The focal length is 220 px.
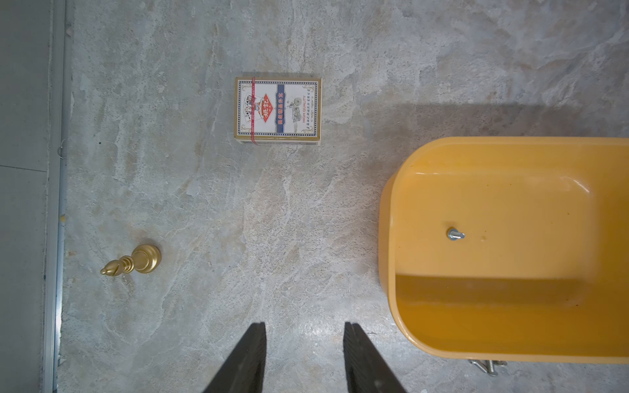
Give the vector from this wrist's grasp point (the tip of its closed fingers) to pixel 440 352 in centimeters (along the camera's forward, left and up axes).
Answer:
(7.5, -10.4, -5.6)

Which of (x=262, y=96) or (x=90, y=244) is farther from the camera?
(x=90, y=244)

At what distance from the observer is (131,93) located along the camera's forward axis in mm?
240

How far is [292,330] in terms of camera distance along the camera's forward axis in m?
0.24

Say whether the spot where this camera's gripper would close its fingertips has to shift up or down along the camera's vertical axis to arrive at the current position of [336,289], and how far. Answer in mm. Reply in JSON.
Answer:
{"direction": "down", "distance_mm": 34}

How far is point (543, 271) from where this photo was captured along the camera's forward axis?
22.8 cm

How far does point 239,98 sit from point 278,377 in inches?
10.92

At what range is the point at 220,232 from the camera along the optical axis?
0.24 metres

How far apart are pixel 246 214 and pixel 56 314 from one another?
236 millimetres

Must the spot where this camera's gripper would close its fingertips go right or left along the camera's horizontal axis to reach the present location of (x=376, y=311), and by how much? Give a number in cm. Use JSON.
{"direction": "right", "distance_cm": 7.5}

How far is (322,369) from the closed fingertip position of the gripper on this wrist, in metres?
0.18

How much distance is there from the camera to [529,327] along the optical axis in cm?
20.3

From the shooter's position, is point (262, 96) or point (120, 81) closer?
point (262, 96)

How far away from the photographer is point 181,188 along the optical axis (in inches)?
9.43

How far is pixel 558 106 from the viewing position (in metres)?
0.23

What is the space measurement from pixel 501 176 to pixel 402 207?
0.11 m

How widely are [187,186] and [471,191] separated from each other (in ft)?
0.99

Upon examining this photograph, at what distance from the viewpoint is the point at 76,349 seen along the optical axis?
24.3cm

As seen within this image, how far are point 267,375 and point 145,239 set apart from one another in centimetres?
19.2

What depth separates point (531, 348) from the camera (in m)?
0.18

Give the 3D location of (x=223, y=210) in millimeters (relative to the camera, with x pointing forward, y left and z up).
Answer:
(239, 90, -5)

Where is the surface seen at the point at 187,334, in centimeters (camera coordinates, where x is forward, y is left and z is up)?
(24.1, 12.9, -13.1)

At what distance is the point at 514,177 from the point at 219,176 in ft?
1.01

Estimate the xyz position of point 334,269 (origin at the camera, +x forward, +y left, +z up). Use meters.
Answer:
(0.237, -0.030, -0.064)
